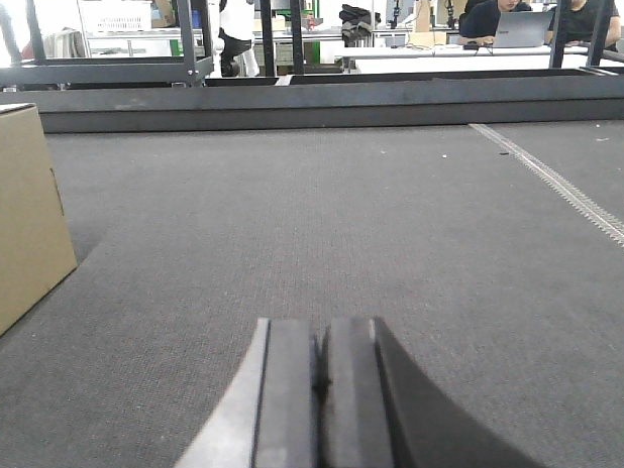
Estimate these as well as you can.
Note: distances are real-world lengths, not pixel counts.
The estimated distance from the spot at pixel (53, 270) to the spot at pixel (353, 173) is 16.2 inches.
When the spot at pixel (53, 270) and the spot at pixel (75, 114) are compared by distance to the camera, the closer is the spot at pixel (53, 270).
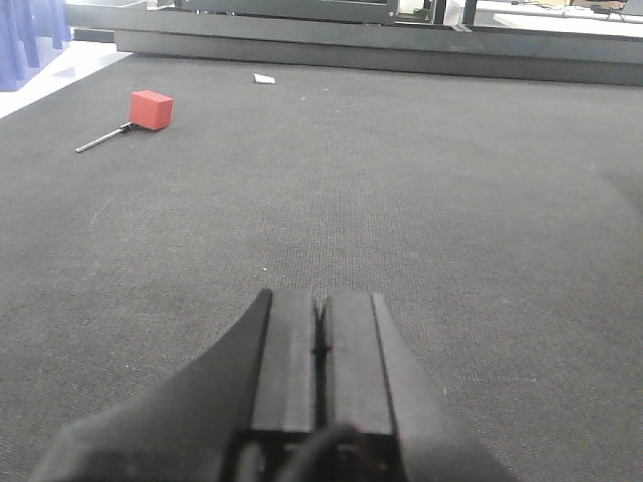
The estimated distance from the spot at pixel (245, 333) to the spot at pixel (491, 63) is 42.9 inches.
When the spot at pixel (332, 187) and the spot at pixel (245, 333) are compared by distance to the camera, the closer is the spot at pixel (245, 333).
